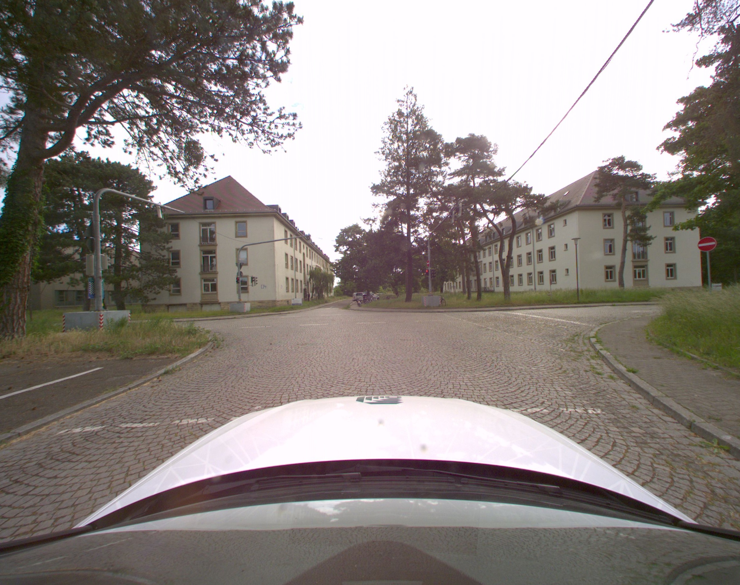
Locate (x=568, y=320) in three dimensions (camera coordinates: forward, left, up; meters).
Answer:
(12.83, -8.94, -1.37)

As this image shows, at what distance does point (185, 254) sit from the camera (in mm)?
34713

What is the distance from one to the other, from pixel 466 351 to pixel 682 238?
5009 cm

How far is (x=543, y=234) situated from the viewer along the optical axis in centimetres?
4416

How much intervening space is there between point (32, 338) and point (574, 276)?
1884 inches

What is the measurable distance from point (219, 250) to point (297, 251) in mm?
14007

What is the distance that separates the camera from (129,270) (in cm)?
2797

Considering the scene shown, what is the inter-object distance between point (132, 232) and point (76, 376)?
3160cm

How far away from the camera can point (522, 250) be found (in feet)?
165

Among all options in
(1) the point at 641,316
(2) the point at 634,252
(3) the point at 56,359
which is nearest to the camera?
(3) the point at 56,359

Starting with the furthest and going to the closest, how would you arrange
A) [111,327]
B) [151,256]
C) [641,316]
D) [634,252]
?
1. [634,252]
2. [151,256]
3. [641,316]
4. [111,327]

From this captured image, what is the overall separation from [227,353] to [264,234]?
3041 centimetres

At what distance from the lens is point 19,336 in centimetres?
838

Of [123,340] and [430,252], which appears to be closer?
[123,340]

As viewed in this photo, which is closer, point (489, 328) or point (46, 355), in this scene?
point (46, 355)

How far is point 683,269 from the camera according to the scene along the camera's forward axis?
37.1 meters

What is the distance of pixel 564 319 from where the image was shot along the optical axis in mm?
13267

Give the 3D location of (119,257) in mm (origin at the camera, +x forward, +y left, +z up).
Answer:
(27849, 25722, 3328)

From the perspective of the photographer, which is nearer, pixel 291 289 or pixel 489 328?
pixel 489 328

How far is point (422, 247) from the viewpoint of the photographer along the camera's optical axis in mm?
27071

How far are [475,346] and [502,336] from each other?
2157 millimetres

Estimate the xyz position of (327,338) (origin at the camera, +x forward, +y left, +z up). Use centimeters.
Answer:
(958, 164, -161)

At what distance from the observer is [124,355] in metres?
6.87
